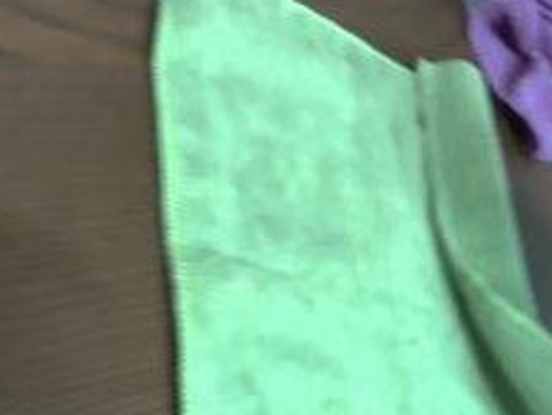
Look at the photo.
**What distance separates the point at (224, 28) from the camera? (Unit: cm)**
37.5

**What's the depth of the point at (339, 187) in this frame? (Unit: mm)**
390

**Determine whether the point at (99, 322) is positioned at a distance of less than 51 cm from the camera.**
yes

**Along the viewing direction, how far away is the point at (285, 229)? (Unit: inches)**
13.9

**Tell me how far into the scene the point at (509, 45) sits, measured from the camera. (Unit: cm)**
58.0

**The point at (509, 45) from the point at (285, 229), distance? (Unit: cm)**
30.8

